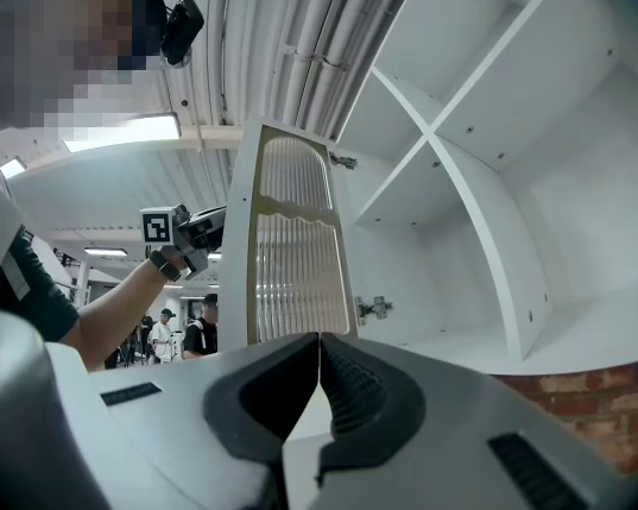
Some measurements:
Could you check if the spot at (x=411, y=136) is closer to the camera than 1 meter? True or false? True
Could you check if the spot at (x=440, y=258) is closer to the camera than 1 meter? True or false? True
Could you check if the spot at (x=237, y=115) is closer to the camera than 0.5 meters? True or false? False
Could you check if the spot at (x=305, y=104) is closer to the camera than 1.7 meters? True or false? True
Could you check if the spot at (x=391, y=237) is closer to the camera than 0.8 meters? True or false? True
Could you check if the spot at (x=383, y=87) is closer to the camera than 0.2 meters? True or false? False
